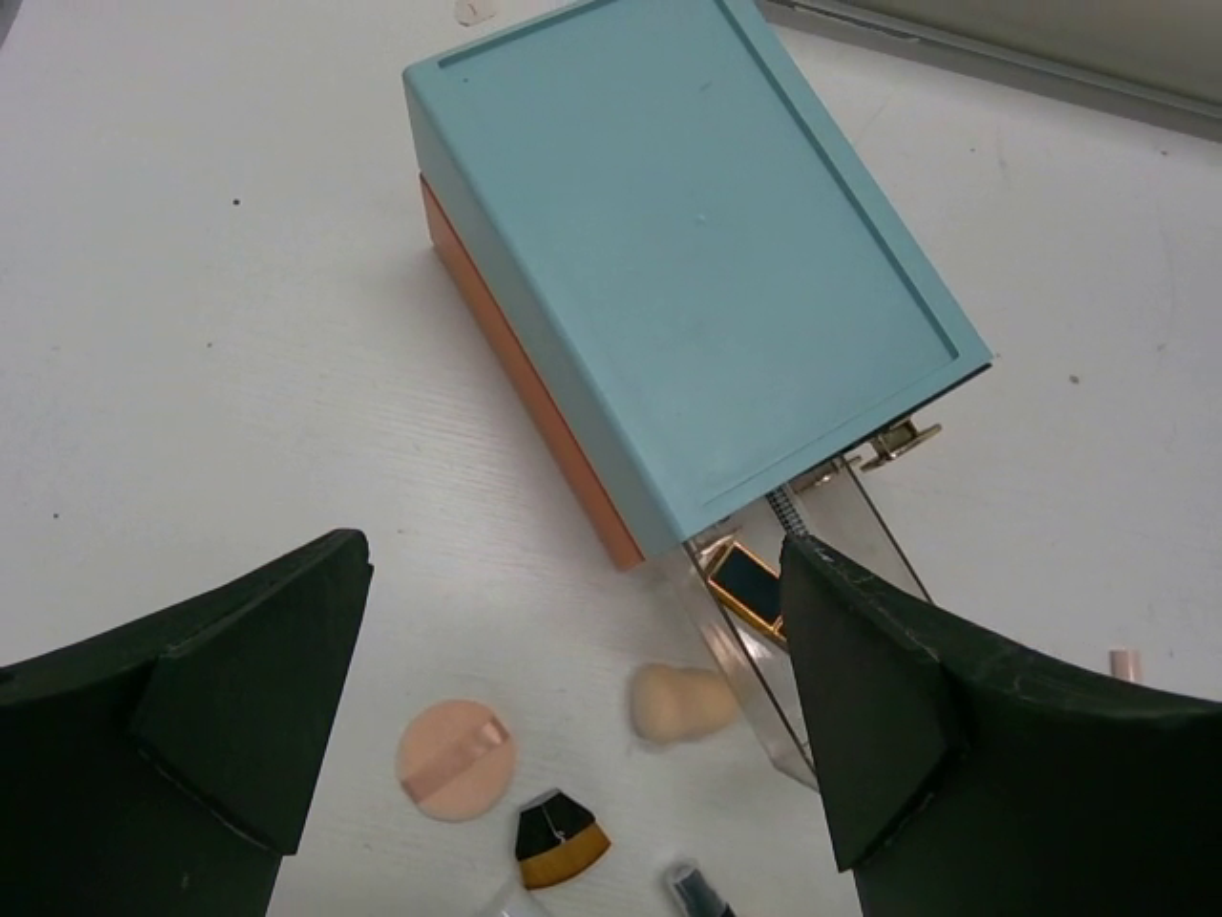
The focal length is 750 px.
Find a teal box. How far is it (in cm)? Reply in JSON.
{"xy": [711, 285], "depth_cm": 31.1}
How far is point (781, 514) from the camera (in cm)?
34.5
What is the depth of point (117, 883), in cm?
7.7
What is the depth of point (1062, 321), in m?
0.501
